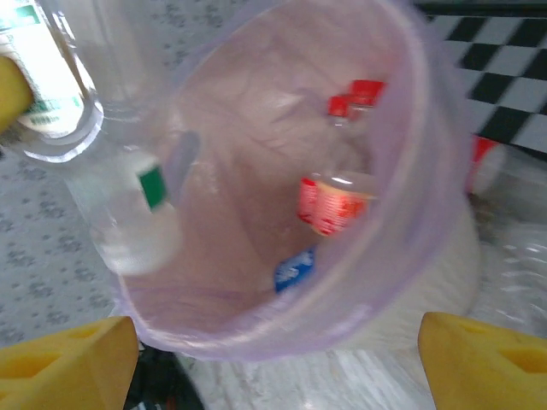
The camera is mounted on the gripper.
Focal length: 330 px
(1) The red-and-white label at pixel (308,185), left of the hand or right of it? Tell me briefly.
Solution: From what I can see, right.
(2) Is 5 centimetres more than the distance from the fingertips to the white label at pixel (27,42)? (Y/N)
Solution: N.
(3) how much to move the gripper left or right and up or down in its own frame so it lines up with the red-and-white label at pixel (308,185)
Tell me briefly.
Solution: Move the gripper 3.5 centimetres right and 5.6 centimetres down.
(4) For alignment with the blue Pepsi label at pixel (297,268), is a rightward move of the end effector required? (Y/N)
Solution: Y.
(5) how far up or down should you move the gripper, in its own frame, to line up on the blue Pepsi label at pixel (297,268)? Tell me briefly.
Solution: It's 8.0 centimetres down.
